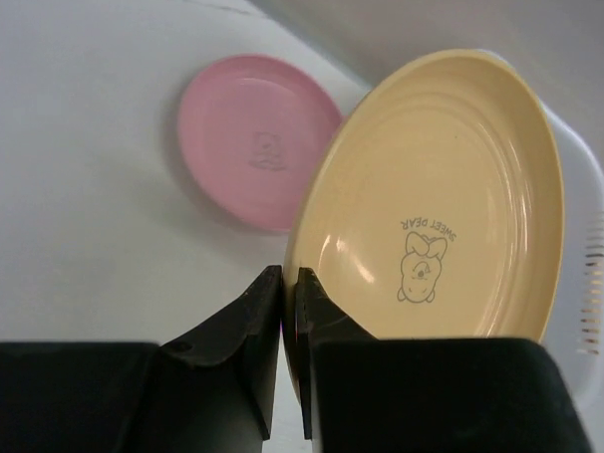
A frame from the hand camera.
| the pink plate at [256, 138] z-depth | 42 centimetres |
| distance from camera to the point at [387, 143] | 17 centimetres |
| the point at [345, 91]/the point at [509, 122] closer to camera | the point at [509, 122] |
| viewer distance to the point at [84, 49] | 37 centimetres |
| more remote of the point at [439, 56] and the point at [189, 162] | the point at [189, 162] |
| measured depth of the point at [271, 161] | 43 centimetres |
